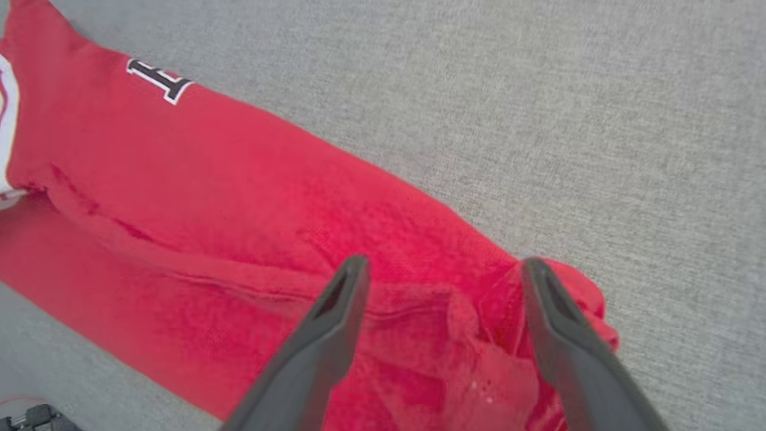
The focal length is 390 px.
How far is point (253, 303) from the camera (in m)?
0.17
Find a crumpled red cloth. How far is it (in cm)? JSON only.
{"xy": [242, 200], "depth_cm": 17.6}
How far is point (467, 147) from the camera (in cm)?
17.4
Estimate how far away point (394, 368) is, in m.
0.15
